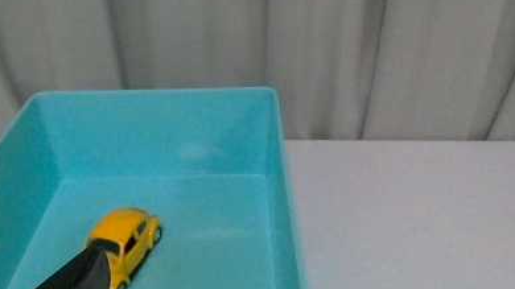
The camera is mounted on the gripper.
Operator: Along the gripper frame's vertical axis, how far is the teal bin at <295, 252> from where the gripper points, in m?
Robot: Down: 0.139m
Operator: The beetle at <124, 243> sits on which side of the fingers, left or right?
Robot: Left
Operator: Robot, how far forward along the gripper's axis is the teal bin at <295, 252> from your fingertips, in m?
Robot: 0.153m
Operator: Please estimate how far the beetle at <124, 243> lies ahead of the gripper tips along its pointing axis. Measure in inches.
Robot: 9.0in
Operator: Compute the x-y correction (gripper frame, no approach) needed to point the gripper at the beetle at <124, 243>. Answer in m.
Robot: Left: 0.114m, then down: 0.197m
